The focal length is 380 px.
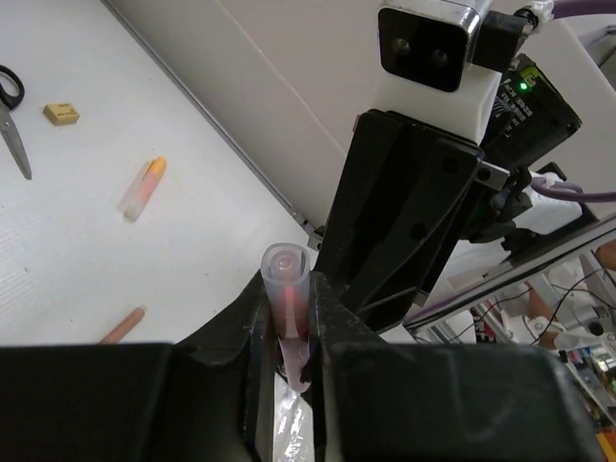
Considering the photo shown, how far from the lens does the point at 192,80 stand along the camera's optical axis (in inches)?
29.99

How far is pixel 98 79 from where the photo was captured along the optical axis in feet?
1.83

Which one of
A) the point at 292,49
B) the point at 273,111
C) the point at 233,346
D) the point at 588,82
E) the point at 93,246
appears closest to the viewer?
the point at 233,346

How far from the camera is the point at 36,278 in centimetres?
35.4

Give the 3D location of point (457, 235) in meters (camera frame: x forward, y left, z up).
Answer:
(0.200, -0.078, 0.001)

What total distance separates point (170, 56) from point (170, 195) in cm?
37.8

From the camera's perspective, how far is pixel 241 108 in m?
0.76

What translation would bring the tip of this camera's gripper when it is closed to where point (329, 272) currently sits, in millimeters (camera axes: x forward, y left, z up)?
(24, -15, -1)

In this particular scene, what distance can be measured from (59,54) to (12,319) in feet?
1.32

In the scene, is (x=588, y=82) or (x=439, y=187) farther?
(x=588, y=82)

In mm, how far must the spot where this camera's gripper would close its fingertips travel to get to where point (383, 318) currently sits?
70

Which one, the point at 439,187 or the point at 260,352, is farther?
the point at 439,187

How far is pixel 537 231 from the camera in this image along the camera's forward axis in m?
0.45

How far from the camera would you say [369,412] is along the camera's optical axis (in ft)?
0.10

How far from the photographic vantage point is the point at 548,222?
43.1cm

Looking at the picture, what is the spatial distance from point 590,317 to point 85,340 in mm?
903

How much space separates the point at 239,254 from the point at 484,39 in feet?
1.56

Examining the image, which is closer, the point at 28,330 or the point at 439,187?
the point at 439,187

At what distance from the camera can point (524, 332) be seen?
4.394 ft

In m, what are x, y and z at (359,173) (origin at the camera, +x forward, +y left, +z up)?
(0.179, -0.023, 0.030)

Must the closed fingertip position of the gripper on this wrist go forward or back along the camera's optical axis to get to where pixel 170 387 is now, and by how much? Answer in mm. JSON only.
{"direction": "back", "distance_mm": 107}

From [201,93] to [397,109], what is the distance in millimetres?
681

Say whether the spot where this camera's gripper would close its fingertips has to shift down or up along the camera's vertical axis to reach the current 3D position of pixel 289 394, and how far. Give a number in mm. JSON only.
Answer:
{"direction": "down", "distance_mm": 194}

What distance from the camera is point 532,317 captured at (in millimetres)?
1359

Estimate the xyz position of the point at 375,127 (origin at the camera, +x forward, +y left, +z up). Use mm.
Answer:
(176, -30, 51)

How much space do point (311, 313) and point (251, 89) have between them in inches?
28.32

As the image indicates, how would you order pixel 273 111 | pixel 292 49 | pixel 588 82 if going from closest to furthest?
pixel 588 82, pixel 292 49, pixel 273 111
